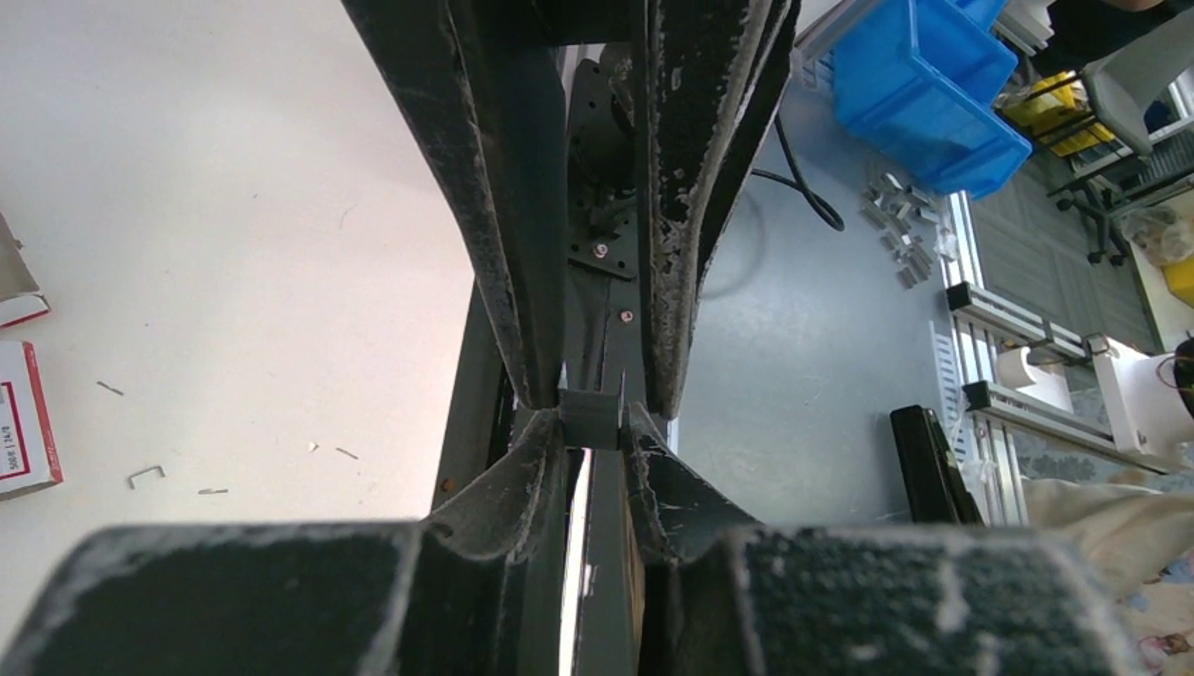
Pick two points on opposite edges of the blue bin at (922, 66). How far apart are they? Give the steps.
Real size ≈ 19.9 cm
Opposite edges: (886, 154), (989, 34)
Size in pixels = √((989 − 886)² + (154 − 34)²) = 158 px
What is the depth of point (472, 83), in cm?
8.3
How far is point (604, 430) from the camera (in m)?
0.12
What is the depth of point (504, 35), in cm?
8.7
